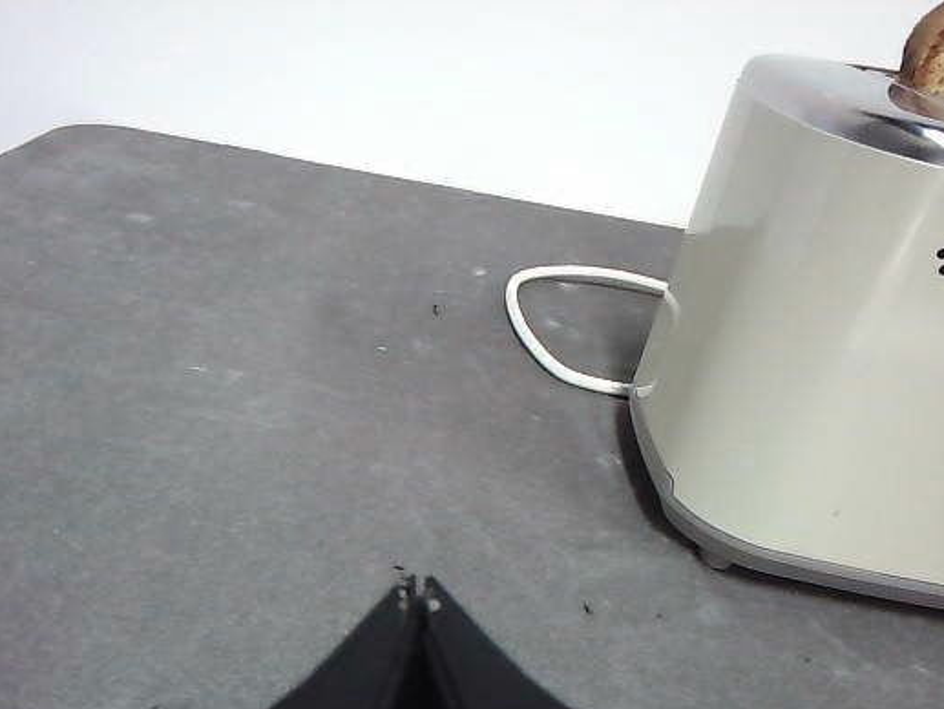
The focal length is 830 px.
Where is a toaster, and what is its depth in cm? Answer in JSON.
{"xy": [844, 346], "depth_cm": 27.8}
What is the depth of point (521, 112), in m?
0.73
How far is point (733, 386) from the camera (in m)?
0.31
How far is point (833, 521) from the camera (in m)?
0.31
